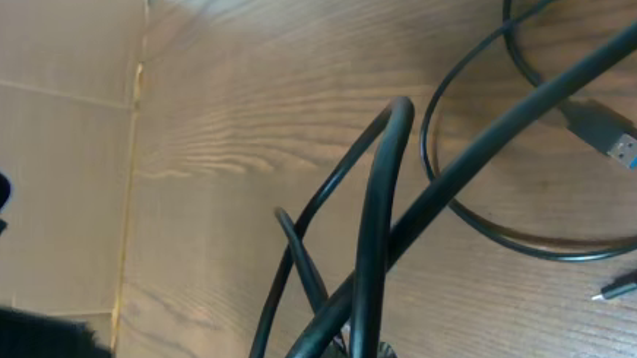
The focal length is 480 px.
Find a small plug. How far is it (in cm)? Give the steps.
Position in the image: (599, 124)
Edges: (594, 146), (614, 113)
Size in the image = √((614 - 594)² + (146 - 113)²) = 39 px
True size ≈ 2.0 cm
Depth = focal length · true size / size in the image = 480 · 2.0 / 39 = 24.6 cm
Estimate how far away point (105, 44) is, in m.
0.836
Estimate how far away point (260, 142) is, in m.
0.508
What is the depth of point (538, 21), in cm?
27.0
